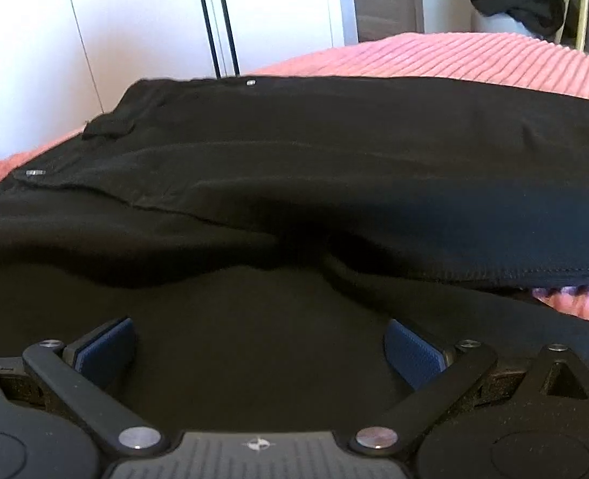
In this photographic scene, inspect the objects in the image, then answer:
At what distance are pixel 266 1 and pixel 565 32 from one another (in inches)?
52.54

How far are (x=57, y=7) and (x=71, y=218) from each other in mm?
1116

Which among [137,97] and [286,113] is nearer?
[286,113]

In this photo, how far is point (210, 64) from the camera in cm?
123.3

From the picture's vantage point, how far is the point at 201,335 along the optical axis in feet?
0.465

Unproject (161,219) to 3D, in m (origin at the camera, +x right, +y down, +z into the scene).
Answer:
(-0.057, -0.008, 0.167)

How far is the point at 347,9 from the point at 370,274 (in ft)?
4.908

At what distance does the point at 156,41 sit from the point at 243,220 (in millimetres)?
1182

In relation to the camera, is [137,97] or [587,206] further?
[137,97]

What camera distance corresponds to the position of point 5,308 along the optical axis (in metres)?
0.152

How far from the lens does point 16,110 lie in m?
0.961

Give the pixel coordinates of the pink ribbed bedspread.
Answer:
(497,54)

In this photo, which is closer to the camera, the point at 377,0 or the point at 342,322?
the point at 342,322

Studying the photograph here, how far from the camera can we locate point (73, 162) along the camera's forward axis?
0.851 ft

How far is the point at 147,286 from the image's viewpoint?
0.163 meters

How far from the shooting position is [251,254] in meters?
0.166

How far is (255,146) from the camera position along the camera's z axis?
0.198 m

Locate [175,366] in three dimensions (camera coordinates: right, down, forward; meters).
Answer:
(-0.041, 0.045, 0.132)
